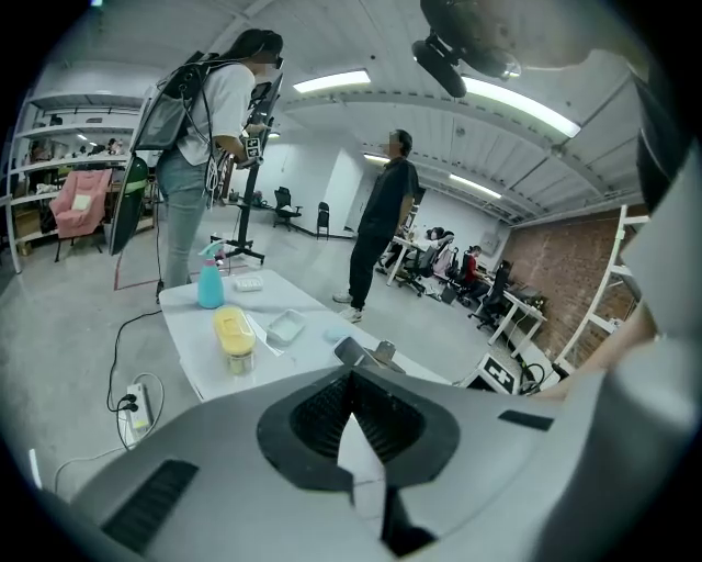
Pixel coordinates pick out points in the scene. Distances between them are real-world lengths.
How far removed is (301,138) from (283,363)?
5489 mm

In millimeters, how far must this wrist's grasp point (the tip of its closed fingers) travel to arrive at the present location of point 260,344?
395

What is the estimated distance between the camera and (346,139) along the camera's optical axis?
3.347m

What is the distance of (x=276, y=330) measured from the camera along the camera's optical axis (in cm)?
45.9

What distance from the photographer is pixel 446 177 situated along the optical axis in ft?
11.595

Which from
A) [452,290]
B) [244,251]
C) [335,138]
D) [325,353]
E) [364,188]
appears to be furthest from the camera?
[364,188]

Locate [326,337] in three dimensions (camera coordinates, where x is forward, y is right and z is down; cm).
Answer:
(52.0, -6.7, 17.0)

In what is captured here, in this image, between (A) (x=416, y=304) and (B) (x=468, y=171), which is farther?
(B) (x=468, y=171)

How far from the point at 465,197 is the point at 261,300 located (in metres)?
5.458

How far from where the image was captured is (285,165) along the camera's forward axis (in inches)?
158.53

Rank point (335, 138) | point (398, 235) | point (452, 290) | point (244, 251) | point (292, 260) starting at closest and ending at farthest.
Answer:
point (244, 251) → point (292, 260) → point (398, 235) → point (452, 290) → point (335, 138)

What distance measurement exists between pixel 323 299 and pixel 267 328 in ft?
3.785

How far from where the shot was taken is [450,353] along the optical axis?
1.429 meters

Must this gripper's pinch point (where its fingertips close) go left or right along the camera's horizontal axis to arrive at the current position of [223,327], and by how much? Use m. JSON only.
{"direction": "left", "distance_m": 0.270}

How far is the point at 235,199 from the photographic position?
58.34 inches

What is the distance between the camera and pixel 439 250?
2.448 m

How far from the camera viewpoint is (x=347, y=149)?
3.544 metres

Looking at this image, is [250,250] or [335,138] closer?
[250,250]

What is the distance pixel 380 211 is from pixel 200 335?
3.961ft

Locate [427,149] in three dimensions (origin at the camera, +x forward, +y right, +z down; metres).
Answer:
(2.851, 1.761, -2.983)

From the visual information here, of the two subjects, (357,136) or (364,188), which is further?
(364,188)

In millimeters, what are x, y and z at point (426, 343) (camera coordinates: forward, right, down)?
(1476, 765, 564)

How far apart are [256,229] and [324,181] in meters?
2.067

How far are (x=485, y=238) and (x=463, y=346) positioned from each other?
3.874 m

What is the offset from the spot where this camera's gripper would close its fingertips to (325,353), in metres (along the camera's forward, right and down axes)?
(0.349, -0.072, 0.147)

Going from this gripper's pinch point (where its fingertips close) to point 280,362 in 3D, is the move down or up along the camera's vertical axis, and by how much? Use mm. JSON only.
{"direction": "down", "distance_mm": 142}

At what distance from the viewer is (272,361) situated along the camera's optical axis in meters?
0.374
